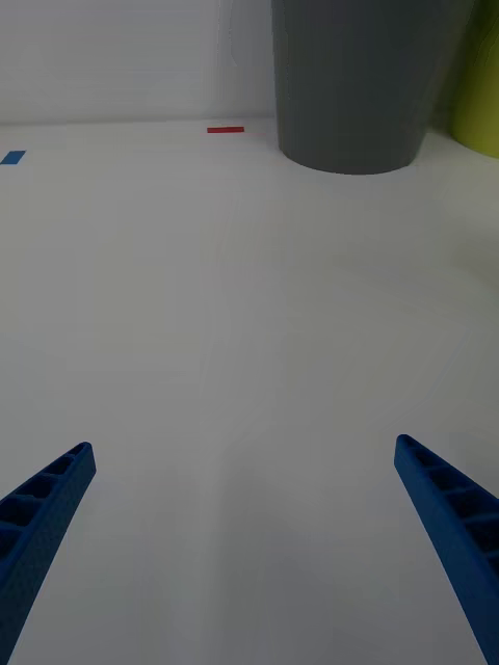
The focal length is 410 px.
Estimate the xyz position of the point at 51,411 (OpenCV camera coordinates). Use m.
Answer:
(-0.103, 0.041, 0.213)

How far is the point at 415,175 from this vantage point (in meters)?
0.411

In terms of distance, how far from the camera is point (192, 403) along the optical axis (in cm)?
21.7

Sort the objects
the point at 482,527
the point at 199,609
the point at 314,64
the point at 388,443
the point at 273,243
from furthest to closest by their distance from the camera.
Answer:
the point at 314,64, the point at 273,243, the point at 388,443, the point at 199,609, the point at 482,527

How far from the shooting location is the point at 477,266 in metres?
0.301

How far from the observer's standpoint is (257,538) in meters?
0.168

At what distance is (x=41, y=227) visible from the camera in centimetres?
34.5

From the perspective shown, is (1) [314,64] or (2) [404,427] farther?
(1) [314,64]

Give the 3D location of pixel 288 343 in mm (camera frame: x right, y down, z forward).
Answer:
(24, 5, 247)

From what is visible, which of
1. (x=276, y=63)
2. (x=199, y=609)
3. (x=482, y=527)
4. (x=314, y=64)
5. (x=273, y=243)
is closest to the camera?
(x=482, y=527)

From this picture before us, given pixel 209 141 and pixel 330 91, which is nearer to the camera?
pixel 330 91

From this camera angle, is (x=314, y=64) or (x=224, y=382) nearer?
(x=224, y=382)

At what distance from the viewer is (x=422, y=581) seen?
15.7 centimetres

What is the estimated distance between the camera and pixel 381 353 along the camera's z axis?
241 mm

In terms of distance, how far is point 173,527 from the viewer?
0.172 meters

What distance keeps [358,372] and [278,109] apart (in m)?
0.325

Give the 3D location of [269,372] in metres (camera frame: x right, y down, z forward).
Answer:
(0.012, 0.021, 0.231)

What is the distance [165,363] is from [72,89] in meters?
0.439

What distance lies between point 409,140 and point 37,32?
0.424 metres

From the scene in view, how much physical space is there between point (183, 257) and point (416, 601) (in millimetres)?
253

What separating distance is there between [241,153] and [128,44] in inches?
7.34

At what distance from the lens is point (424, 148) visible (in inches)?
18.09

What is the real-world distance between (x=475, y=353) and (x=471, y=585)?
0.591ft
